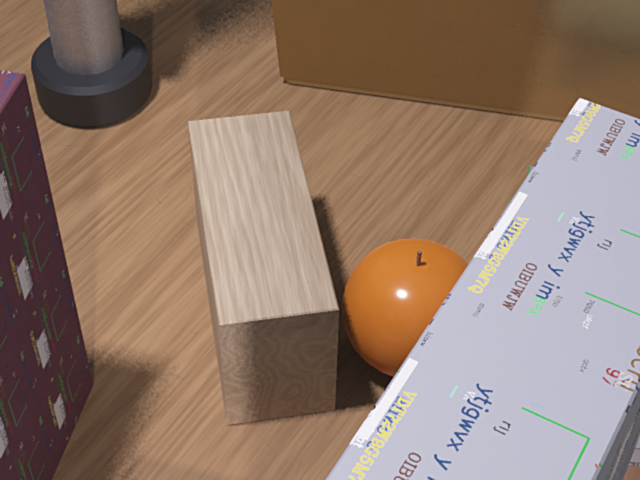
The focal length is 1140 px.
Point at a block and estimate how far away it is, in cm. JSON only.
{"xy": [263, 268], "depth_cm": 57.8}
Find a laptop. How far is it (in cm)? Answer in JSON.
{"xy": [467, 51], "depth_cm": 74.5}
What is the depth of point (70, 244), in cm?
70.6
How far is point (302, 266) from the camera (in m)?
0.579
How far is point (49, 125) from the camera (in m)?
0.783
